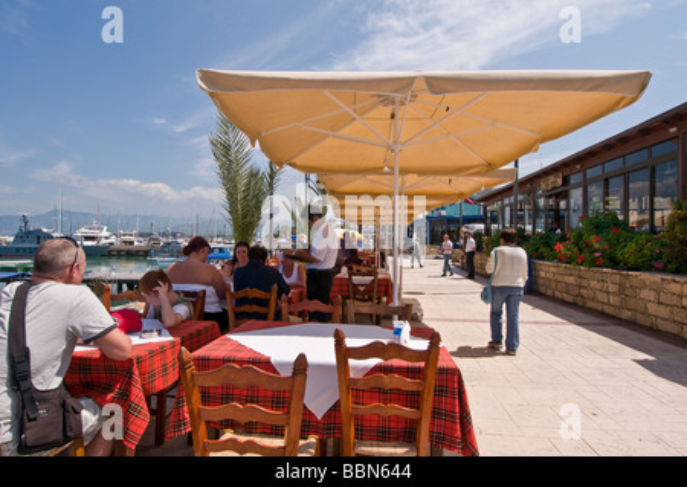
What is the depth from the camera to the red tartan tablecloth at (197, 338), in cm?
290.4
